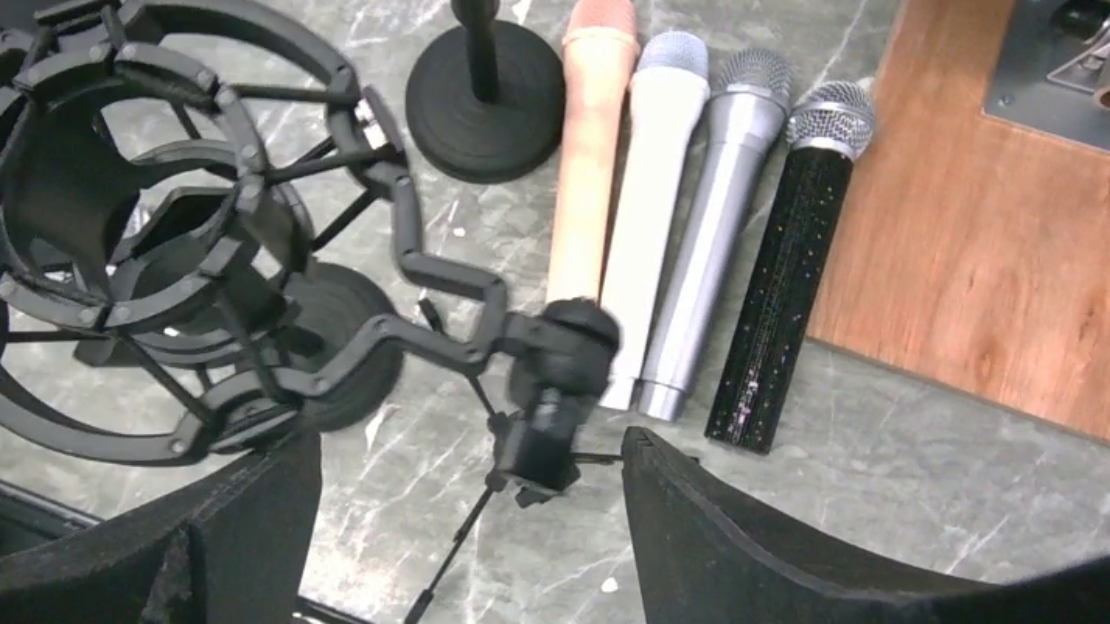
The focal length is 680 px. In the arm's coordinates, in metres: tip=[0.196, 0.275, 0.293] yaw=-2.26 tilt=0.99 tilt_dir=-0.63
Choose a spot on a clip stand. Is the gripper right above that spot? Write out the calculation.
Clip stand: pixel (484, 100)
Where the gripper would land: (527, 435)
Offset right in the picture ≈ -0.026 m
Offset up in the picture ≈ 0.214 m
Picture right, in the arm's axes = (cos(yaw), sin(yaw)) = (cos(-2.26), sin(-2.26)) = (-0.636, -0.772)
Picture up, in the arm's axes = (-sin(yaw), cos(yaw)) = (0.772, -0.636)
Move = offset right × picture right + offset up × picture up = -0.026 × (-0.636, -0.772) + 0.214 × (0.772, -0.636) = (0.182, -0.116) m
Target = tip + move = (0.196, 0.275) + (0.182, -0.116) = (0.378, 0.159) m
Distance to move = √(0.182² + (-0.116)²) = 0.216 m
Lined up (within 0.02 m)? 0.216 ≥ 0.02, so no
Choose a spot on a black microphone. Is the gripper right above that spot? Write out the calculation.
Black microphone: pixel (832, 123)
Where the gripper would land: (527, 435)
Offset right in the picture ≈ 0.182 m
Offset up in the picture ≈ 0.181 m
Picture right, in the arm's axes = (cos(yaw), sin(yaw)) = (cos(-2.26), sin(-2.26)) = (-0.636, -0.772)
Picture up, in the arm's axes = (-sin(yaw), cos(yaw)) = (0.772, -0.636)
Move = offset right × picture right + offset up × picture up = 0.182 × (-0.636, -0.772) + 0.181 × (0.772, -0.636) = (0.024, -0.256) m
Target = tip + move = (0.196, 0.275) + (0.024, -0.256) = (0.220, 0.019) m
Distance to move = √(0.024² + (-0.256)²) = 0.257 m
Lined up (within 0.02 m)? 0.257 ≥ 0.02, so no
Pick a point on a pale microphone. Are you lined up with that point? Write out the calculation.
Pale microphone: pixel (750, 103)
Where the gripper would land: (527, 435)
Offset right in the picture ≈ 0.137 m
Offset up in the picture ≈ 0.198 m
Picture right, in the arm's axes = (cos(yaw), sin(yaw)) = (cos(-2.26), sin(-2.26)) = (-0.636, -0.772)
Picture up, in the arm's axes = (-sin(yaw), cos(yaw)) = (0.772, -0.636)
Move = offset right × picture right + offset up × picture up = 0.137 × (-0.636, -0.772) + 0.198 × (0.772, -0.636) = (0.066, -0.232) m
Target = tip + move = (0.196, 0.275) + (0.066, -0.232) = (0.262, 0.043) m
Distance to move = √(0.066² + (-0.232)²) = 0.241 m
Lined up (within 0.02 m)? 0.241 ≥ 0.02, so no
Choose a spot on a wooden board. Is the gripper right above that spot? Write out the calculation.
Wooden board: pixel (983, 282)
Where the gripper would land: (527, 435)
Offset right in the picture ≈ 0.281 m
Offset up in the picture ≈ 0.093 m
Picture right, in the arm's axes = (cos(yaw), sin(yaw)) = (cos(-2.26), sin(-2.26)) = (-0.636, -0.772)
Picture up, in the arm's axes = (-sin(yaw), cos(yaw)) = (0.772, -0.636)
Move = offset right × picture right + offset up × picture up = 0.281 × (-0.636, -0.772) + 0.093 × (0.772, -0.636) = (-0.107, -0.276) m
Target = tip + move = (0.196, 0.275) + (-0.107, -0.276) = (0.089, -0.001) m
Distance to move = √((-0.107)² + (-0.276)²) = 0.296 m
Lined up (within 0.02 m)? 0.296 ≥ 0.02, so no
